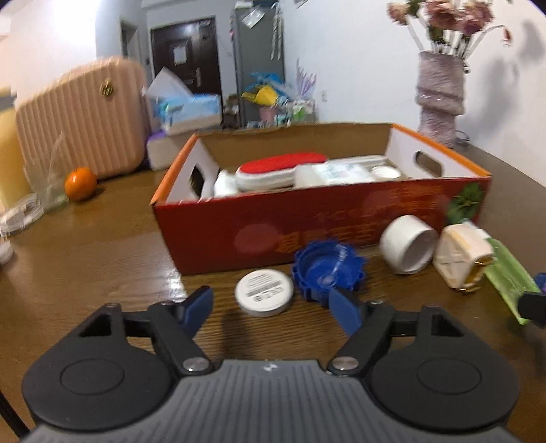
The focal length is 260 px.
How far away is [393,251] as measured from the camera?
0.584ft

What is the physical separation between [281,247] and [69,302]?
207 millimetres

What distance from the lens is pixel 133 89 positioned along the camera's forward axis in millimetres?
362

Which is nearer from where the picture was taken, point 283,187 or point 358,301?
point 358,301

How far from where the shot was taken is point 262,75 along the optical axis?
2.242 meters

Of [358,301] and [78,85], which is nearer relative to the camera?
[358,301]

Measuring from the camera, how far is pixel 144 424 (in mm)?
34

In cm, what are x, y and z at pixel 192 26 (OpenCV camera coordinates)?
(-136.8, -345.5, 320.0)

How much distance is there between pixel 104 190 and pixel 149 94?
0.193 m

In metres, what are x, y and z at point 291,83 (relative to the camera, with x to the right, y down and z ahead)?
(0.203, -1.497, 2.343)

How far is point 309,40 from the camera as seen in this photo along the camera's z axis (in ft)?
5.443

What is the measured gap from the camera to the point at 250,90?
8.081 feet

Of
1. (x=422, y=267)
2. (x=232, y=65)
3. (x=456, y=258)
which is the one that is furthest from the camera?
(x=232, y=65)

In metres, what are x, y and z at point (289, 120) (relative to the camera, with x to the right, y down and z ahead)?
(0.138, -0.858, 1.917)

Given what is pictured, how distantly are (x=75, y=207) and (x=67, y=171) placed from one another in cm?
9.1

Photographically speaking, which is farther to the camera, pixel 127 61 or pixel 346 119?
pixel 346 119

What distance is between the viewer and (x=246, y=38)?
225.0 centimetres

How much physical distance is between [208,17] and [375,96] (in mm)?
3957

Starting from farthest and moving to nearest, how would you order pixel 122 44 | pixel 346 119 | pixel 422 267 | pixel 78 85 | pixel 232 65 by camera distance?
1. pixel 232 65
2. pixel 122 44
3. pixel 346 119
4. pixel 78 85
5. pixel 422 267

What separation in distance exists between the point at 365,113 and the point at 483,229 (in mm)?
1187

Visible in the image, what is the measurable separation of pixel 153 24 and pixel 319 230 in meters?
4.968

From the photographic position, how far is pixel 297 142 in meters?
0.377

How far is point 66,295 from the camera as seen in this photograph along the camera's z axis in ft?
0.599
